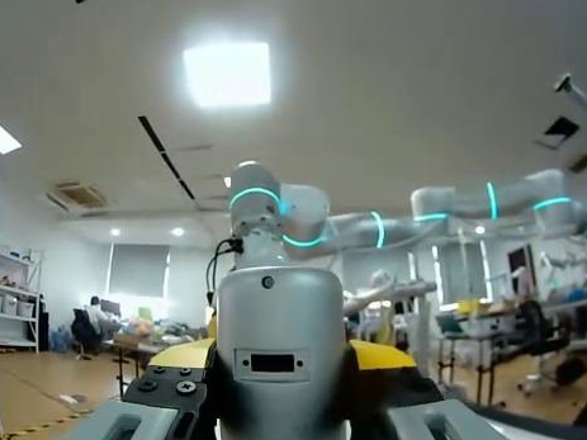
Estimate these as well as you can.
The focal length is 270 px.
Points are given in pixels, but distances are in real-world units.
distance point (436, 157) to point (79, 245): 20.1 feet
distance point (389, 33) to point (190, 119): 5.9 feet
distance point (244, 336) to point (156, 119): 8.4 feet
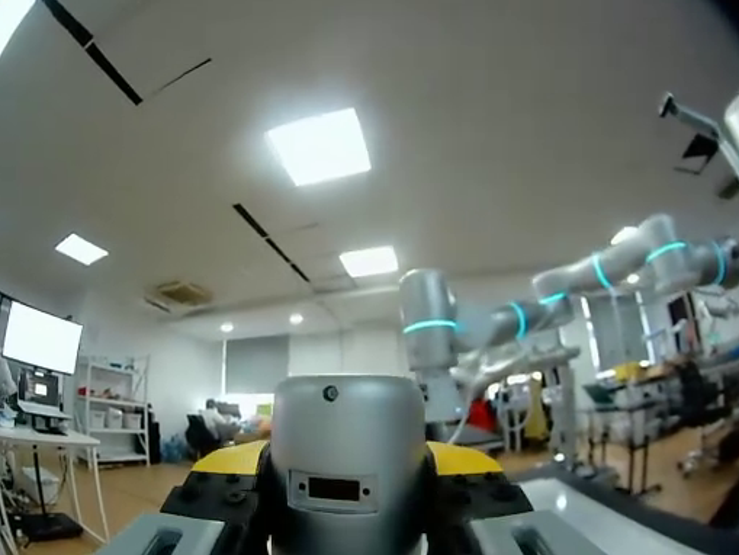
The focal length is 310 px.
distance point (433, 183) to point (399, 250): 3.6 feet
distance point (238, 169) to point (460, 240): 7.7 feet
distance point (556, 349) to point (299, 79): 7.9 feet
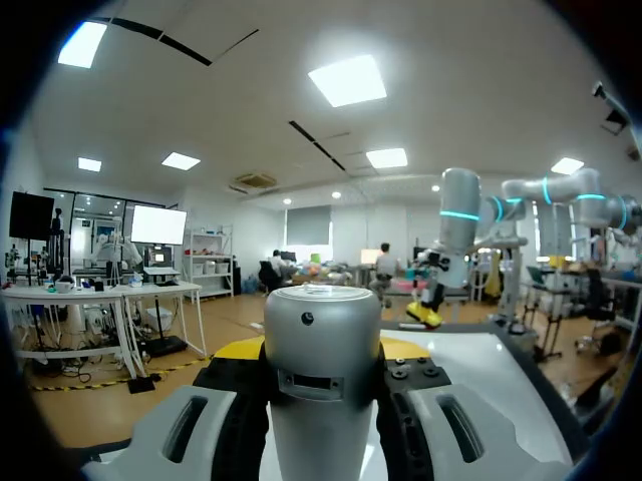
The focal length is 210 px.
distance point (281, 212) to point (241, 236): 5.0 feet
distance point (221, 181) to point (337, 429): 15.9 feet
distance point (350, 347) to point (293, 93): 7.7 feet
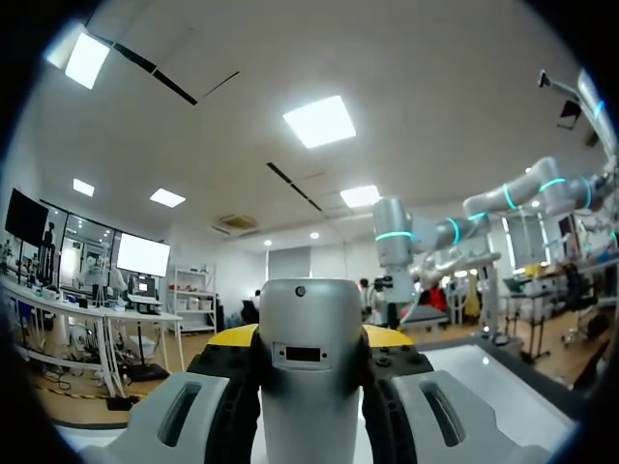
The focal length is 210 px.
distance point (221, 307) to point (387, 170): 15.7 feet
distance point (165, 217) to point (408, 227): 15.9 feet
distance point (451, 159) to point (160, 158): 13.4 feet
